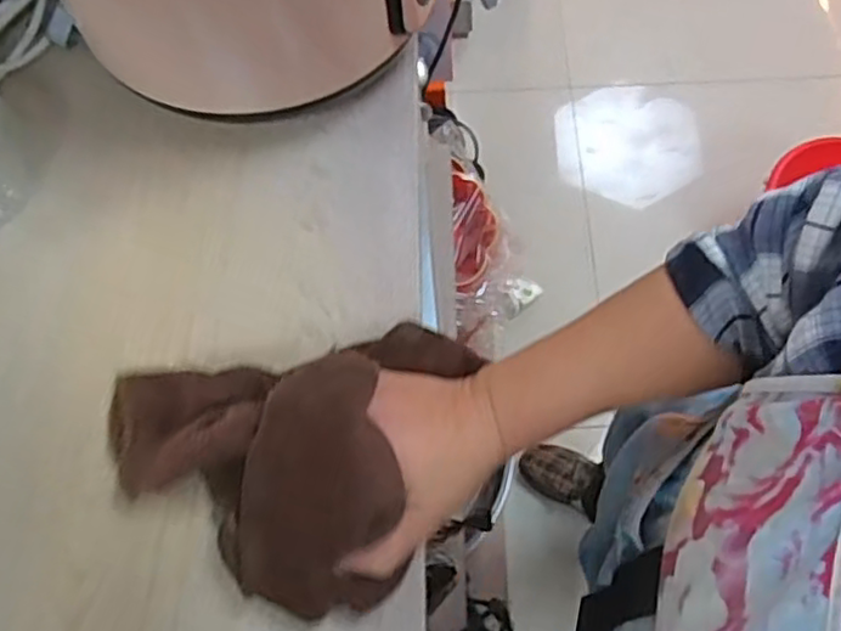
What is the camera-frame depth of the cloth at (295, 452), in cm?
46.8
